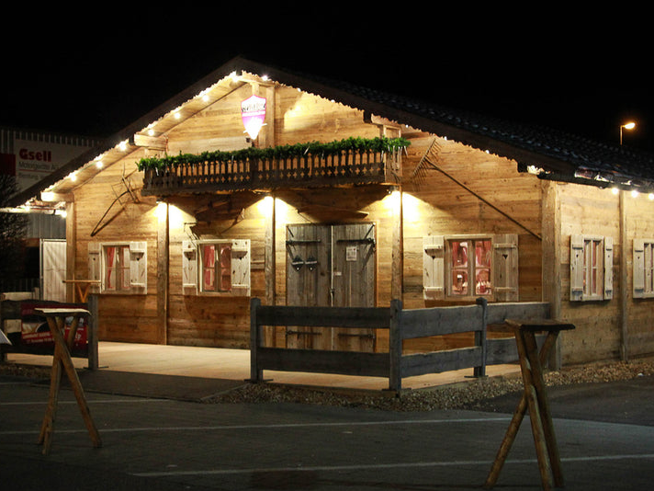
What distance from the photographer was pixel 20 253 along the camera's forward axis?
95.8 ft

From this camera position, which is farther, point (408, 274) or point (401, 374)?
point (408, 274)

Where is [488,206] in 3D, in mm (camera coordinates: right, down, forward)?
(2588, -626, 15858)

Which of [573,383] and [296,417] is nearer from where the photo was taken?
[296,417]

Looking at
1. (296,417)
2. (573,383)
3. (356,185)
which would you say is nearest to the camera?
(296,417)

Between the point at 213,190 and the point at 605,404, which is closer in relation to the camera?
the point at 605,404

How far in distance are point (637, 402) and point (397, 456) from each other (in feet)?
15.4

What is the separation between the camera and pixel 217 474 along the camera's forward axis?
7852 mm

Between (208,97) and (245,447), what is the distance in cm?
1106

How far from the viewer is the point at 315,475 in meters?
7.84

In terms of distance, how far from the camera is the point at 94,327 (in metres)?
14.7

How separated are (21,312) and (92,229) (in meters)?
5.05

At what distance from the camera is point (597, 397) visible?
12.5m

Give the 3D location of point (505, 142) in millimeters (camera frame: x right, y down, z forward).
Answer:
(2588, -1484, 14346)

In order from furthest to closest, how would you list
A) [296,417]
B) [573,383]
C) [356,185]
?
1. [356,185]
2. [573,383]
3. [296,417]

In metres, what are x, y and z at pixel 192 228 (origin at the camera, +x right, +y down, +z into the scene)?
(-2.67, -0.34, 19.28)

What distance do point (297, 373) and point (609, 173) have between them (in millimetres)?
5476

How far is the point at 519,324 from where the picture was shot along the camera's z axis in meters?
7.35

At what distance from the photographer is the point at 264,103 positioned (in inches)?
707

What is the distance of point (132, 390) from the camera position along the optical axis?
42.5 ft

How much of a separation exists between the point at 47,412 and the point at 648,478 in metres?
5.15

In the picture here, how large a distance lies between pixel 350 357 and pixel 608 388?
3.75 m

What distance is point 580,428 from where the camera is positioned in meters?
10.2
